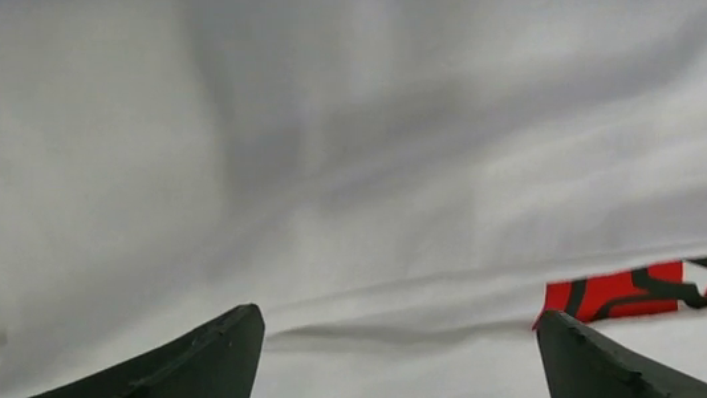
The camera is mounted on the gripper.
The gripper's remaining advance to be level with the white cloth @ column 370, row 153 is 59 mm.
The arm's lateral step to align the jaws with the white cloth is 11 mm to the left.
